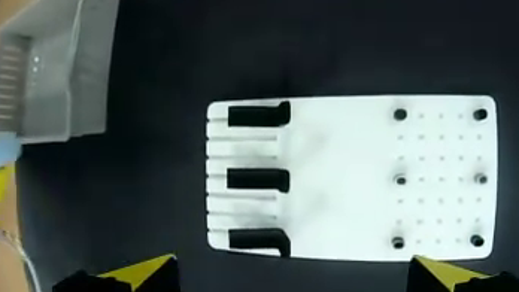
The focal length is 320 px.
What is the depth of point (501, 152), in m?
0.27
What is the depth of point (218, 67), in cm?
33.6
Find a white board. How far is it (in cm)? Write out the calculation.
Pixel: (358, 185)
Endpoints: (351, 96), (351, 259)
Apparent span = 259 - 96 = 163 px
Real span: about 15.9 cm
Distance = focal length * real span / apparent span = 320 * 15.9 / 163 = 31.2 cm
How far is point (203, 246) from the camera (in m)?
0.34
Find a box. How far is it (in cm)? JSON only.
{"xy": [51, 73], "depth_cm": 41.7}
